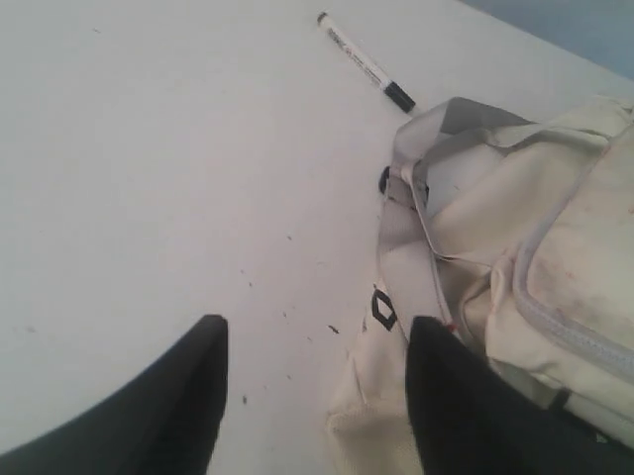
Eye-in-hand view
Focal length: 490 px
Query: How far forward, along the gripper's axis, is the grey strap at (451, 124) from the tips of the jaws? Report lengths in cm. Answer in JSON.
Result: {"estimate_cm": 38.6}
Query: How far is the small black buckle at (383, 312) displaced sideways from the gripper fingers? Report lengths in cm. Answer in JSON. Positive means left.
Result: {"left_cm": -4.4}
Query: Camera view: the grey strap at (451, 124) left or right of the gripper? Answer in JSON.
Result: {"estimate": "right"}
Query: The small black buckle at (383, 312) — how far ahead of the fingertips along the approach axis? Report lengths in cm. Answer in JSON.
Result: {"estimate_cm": 17.9}
